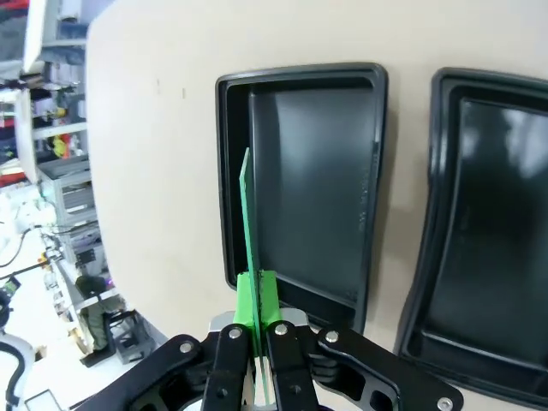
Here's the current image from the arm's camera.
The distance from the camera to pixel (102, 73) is 444 millimetres.
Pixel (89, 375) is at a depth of 2136 millimetres.
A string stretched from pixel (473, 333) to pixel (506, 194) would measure 99 millimetres.
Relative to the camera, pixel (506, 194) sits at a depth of 146 millimetres.
